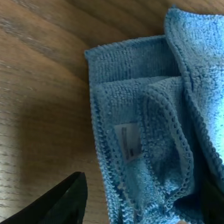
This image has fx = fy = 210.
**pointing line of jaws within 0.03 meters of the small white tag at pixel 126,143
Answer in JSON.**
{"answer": true}

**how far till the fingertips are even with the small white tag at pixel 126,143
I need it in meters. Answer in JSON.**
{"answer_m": 0.011}

